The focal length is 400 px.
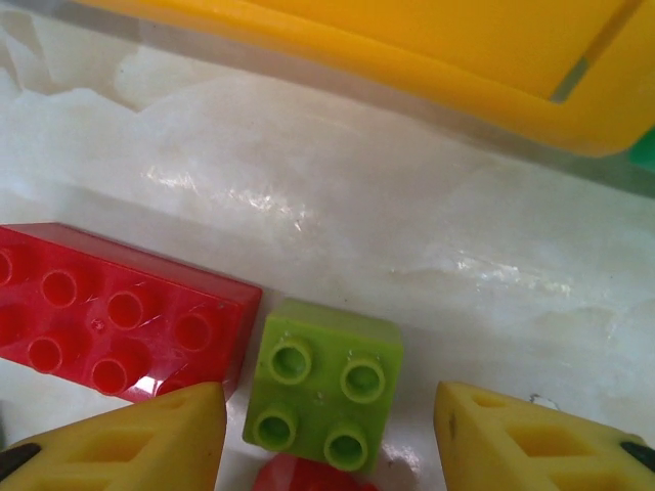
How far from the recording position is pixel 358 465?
0.087 m

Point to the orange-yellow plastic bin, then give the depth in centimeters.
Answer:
[357, 42], 6.9 centimeters

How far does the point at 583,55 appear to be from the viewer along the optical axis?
0.061 m

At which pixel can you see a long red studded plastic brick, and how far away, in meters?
(113,312), 0.091 meters

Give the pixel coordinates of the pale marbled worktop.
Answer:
(430, 215)

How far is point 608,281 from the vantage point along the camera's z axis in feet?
0.332

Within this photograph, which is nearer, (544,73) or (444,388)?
(544,73)

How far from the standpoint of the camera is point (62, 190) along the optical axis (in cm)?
11.2

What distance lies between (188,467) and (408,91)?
0.080m

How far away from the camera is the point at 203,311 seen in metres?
0.090

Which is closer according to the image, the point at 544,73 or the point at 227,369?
the point at 544,73

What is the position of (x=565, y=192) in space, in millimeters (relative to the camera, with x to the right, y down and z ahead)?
(60, -14, 100)

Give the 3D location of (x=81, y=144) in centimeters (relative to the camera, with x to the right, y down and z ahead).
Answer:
(-6.8, -2.9, 11.0)

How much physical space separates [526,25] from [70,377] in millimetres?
117

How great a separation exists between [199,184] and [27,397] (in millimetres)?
83

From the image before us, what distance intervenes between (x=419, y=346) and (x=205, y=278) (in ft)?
0.192

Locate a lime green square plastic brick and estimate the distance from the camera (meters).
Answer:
(322,383), 0.088 meters

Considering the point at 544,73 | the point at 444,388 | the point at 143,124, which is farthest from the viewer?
the point at 143,124

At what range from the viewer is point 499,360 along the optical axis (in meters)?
0.105

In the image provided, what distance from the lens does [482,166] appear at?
0.101m

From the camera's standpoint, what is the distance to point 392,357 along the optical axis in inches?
3.44
